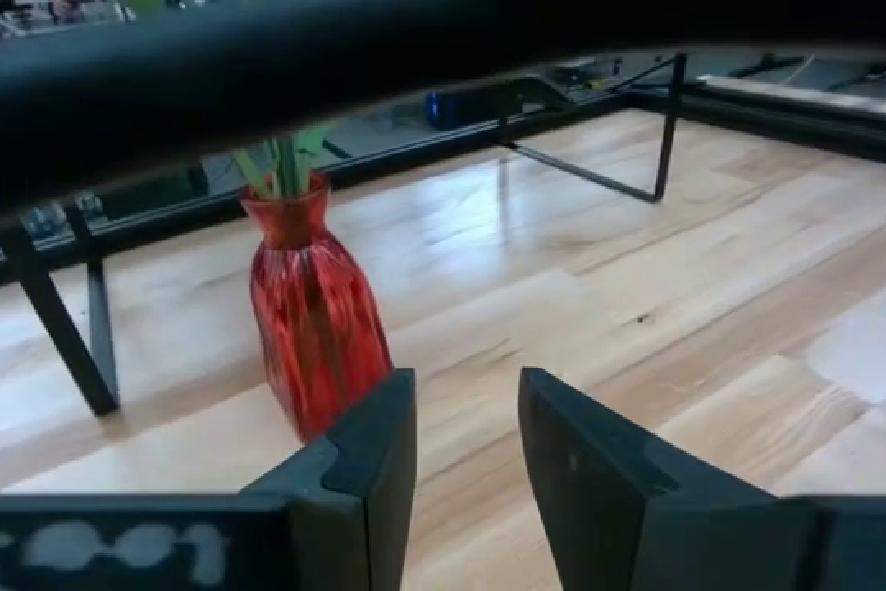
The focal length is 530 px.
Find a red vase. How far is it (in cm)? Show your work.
Pixel: (314, 320)
Endpoints: (256, 320), (372, 290)
Size in the image = sqrt((372 - 256)^2 + (320 - 290)^2) = 120 px
Real size: about 5.1 cm
Distance from the camera = focal length * real size / size in the image = 530 * 5.1 / 120 = 22.5 cm
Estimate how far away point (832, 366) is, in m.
0.26
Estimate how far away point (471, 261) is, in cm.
37.0
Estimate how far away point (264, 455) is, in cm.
23.9
